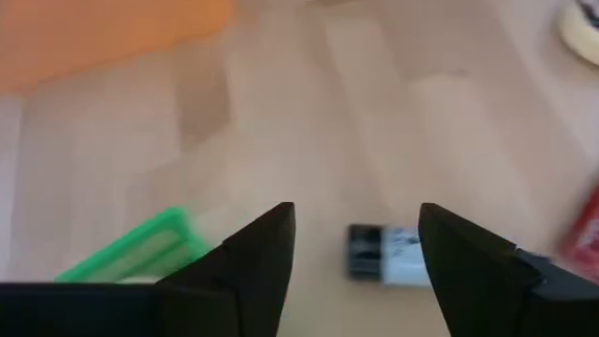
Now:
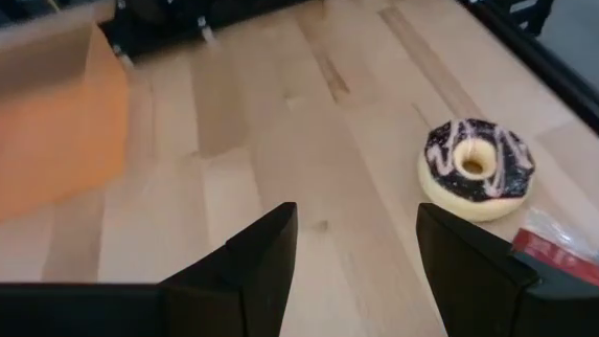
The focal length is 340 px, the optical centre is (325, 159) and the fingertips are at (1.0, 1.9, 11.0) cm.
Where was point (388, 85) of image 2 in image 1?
out of view
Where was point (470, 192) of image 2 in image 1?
out of view
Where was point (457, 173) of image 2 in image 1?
out of view
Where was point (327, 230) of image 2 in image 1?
[463, 75]
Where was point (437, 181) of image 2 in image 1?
[593, 25]
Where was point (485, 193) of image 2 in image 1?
out of view
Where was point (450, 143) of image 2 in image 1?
out of view
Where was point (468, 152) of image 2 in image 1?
out of view
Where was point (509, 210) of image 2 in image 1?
out of view
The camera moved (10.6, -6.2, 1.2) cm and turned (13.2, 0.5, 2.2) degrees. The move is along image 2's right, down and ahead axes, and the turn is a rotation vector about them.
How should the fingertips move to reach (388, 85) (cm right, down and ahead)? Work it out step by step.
Same point in image 1: out of view, so can't triangulate
Depth ≈ 34.5 cm
Right of the camera = (x − centre x) × depth / focal length = (388 − 325) × 34.5 / 340 = 6.4 cm
Down from the camera = (y − centre y) × depth / focal length = (85 − 159) × 34.5 / 340 = -7.5 cm
Offset = (right, down, depth) − fingertips = (6.4, -7.5, 34.5) − (1.0, 1.9, 11.0) = (5.4, -9.4, 23.5) cm
Between the fingers? no
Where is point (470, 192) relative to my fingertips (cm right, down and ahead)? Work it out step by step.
Same point in image 1: out of view, so can't triangulate
Depth ≈ 23.5 cm
Right of the camera ≈ 10.2 cm
Down from the camera ≈ 2.3 cm
Offset = (right, down, depth) − fingertips = (10.2, 2.3, 23.5) − (1.0, 1.9, 11.0) = (9.2, 0.4, 12.5) cm
Between the fingers? no
